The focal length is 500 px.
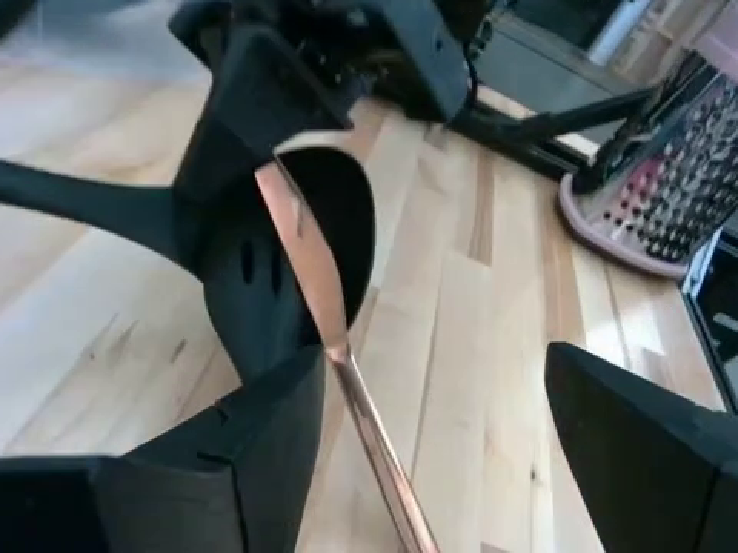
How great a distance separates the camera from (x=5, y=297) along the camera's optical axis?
0.821ft

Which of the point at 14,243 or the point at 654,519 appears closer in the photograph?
the point at 654,519

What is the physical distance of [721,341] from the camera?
26.18 inches

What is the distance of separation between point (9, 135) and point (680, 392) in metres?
0.523

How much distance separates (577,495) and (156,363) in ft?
0.822

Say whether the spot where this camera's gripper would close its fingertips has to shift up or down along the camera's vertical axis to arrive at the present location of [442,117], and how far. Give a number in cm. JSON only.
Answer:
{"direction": "up", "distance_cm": 8.2}

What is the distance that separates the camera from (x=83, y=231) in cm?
29.4

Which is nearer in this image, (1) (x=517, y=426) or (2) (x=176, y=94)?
(1) (x=517, y=426)

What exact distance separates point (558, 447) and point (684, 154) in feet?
0.987

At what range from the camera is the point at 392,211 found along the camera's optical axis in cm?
42.1

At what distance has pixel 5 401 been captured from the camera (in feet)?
0.717

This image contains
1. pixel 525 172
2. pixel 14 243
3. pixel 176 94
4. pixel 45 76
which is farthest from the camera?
pixel 525 172

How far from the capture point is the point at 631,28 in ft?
13.172

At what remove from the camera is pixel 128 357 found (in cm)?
25.2

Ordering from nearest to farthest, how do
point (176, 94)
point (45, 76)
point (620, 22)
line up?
point (45, 76)
point (176, 94)
point (620, 22)

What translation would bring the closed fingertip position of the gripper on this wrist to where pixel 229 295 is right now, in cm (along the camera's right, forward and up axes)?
(-7.8, 11.9, 1.1)

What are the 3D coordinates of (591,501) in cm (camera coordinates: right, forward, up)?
(4.0, 8.6, -4.0)

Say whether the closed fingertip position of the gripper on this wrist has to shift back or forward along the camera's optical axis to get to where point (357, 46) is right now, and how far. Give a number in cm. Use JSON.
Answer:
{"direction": "forward", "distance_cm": 8.2}

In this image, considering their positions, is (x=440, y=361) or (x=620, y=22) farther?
(x=620, y=22)

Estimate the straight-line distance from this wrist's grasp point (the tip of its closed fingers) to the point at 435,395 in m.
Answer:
0.204

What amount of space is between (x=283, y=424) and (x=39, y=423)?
0.637ft

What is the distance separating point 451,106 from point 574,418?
0.410ft

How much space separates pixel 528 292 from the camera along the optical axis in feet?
1.352

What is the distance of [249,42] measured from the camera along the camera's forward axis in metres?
0.197

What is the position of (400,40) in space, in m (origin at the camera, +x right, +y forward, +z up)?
(0.010, 0.158, 0.075)

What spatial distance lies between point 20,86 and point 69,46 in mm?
63

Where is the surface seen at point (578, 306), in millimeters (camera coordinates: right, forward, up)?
(184, 425, -26)
